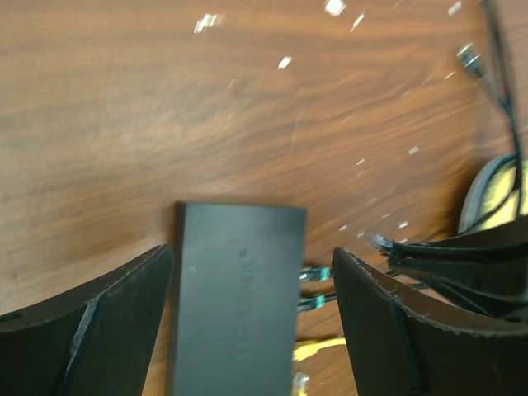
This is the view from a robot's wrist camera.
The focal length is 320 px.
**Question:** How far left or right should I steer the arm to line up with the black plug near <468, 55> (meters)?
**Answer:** 0.257 meters to the right

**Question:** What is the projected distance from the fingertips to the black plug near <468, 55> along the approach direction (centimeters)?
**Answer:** 31.4 centimeters

